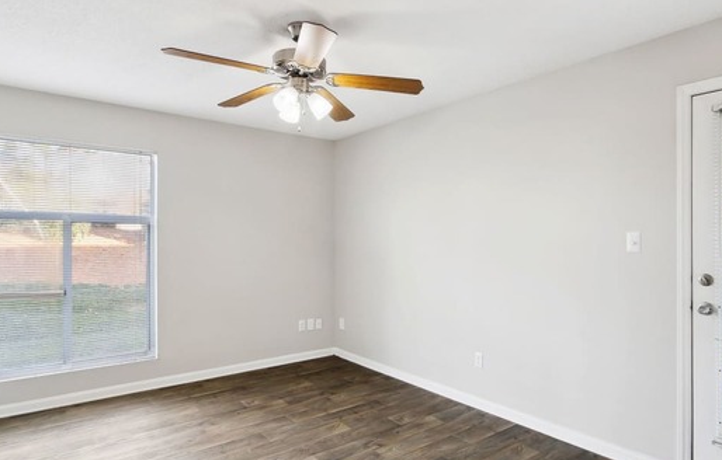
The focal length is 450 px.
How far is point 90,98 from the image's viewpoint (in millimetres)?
3736

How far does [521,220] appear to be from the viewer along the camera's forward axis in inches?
124

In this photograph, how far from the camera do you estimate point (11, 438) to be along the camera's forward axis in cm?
309

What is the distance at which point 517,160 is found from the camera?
318cm

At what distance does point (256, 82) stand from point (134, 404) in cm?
270

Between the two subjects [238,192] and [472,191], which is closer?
[472,191]

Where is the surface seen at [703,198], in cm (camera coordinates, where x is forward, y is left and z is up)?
(224, -180, 17)

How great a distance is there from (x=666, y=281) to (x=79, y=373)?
4264mm

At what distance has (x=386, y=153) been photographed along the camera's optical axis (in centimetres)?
442

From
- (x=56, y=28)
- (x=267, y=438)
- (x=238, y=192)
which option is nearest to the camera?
(x=56, y=28)

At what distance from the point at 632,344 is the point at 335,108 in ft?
7.43

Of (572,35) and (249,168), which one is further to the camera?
(249,168)

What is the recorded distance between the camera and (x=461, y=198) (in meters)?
3.62

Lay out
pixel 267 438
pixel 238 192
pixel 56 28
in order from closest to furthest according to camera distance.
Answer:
pixel 56 28 → pixel 267 438 → pixel 238 192

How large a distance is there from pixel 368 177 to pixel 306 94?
2.08 m

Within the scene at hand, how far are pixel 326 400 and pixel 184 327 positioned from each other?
1.51m

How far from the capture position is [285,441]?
2.96 meters

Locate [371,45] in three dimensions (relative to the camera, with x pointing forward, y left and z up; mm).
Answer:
(2613, -67, 1078)

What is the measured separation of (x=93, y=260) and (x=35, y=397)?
3.63 feet

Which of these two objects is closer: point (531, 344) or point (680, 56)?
point (680, 56)

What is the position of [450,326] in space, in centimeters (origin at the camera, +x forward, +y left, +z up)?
(372, -76, -81)

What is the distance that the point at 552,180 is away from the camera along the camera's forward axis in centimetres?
296

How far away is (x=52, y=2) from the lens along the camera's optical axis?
7.28ft
